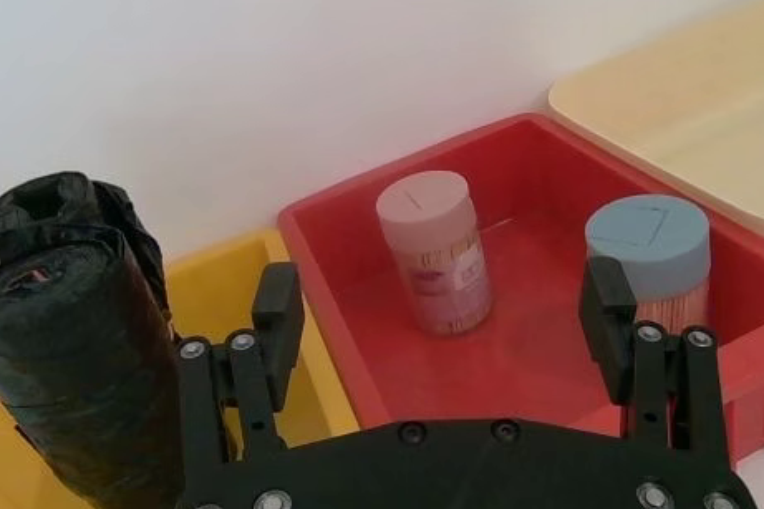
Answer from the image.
* **object length the pink-lidded jar seen at 426,211:** 92 millimeters
* **the pink-lidded jar seen at 426,211 est. width:** 45 millimeters
* **the pink-lidded jar seen at 426,211 / the garbage bag seen at 65,327 distance:** 191 millimeters
